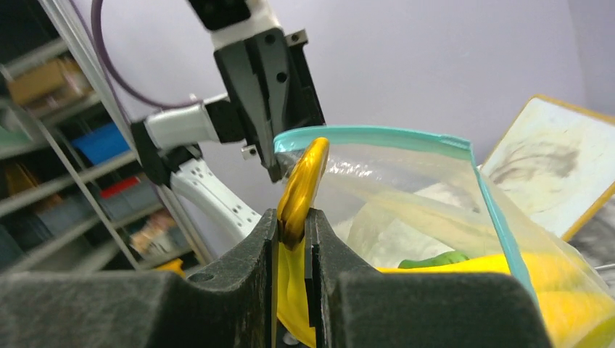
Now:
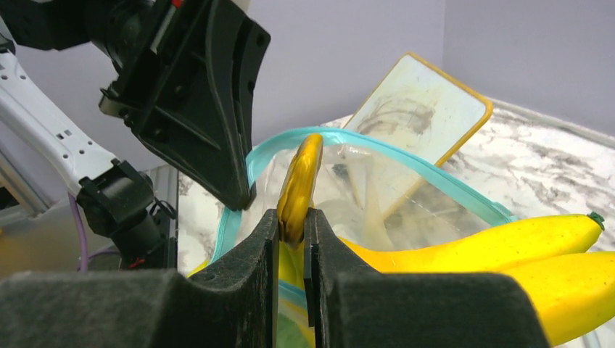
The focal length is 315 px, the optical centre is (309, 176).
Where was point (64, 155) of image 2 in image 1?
[238, 223]
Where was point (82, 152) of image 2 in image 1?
[249, 220]
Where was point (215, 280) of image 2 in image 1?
on the gripper
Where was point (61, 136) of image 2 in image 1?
[235, 210]
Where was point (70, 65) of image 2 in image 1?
[237, 155]
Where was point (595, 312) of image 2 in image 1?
out of view
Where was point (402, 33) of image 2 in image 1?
[526, 76]
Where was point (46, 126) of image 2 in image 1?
[228, 202]
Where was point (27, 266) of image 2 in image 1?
hidden
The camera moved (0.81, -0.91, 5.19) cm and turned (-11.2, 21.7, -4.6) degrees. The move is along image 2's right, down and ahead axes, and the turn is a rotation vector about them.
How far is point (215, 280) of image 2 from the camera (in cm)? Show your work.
Same point in image 1: it moves with the camera, so can't triangulate
Depth by eye ≈ 7.0 cm
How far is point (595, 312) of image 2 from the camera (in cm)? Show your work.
Same point in image 1: out of view, so can't triangulate
Depth by eye ≈ 13.1 cm
